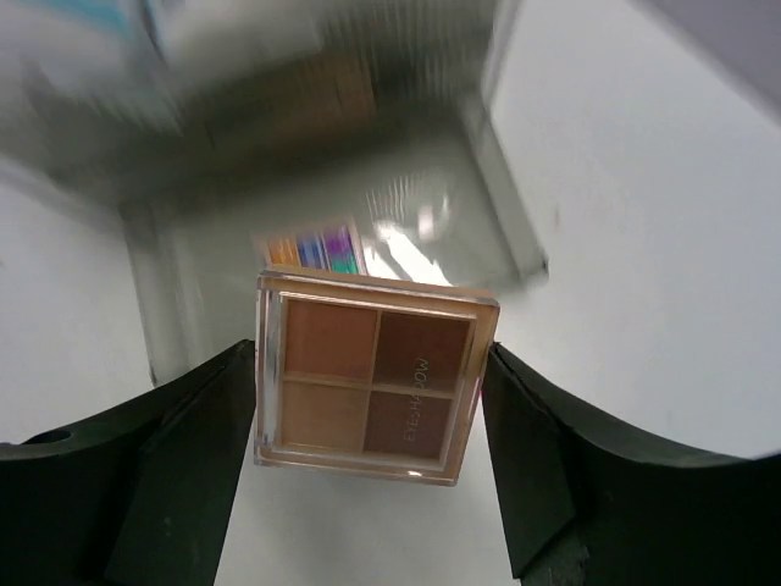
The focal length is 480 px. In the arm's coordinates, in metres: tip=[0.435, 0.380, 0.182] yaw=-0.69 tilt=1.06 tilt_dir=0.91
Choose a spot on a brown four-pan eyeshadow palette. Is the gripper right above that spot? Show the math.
Brown four-pan eyeshadow palette: pixel (372, 379)
Spot straight below the gripper: (370, 353)
Offset right in the picture ≈ 0.001 m
Offset up in the picture ≈ -0.008 m
Picture right, in the arm's axes = (cos(yaw), sin(yaw)) = (cos(-0.69), sin(-0.69)) = (0.771, -0.637)
Picture up, in the arm's axes = (-sin(yaw), cos(yaw)) = (0.637, 0.771)
Move = offset right × picture right + offset up × picture up = 0.001 × (0.771, -0.637) + (-0.008) × (0.637, 0.771) = (-0.004, -0.007) m
Goal = tip + move = (0.435, 0.380) + (-0.004, -0.007) = (0.431, 0.373) m
Distance to move = √((-0.004)² + (-0.007)²) = 0.008 m
Lined up (within 0.02 m)? 0.008 < 0.02, so yes
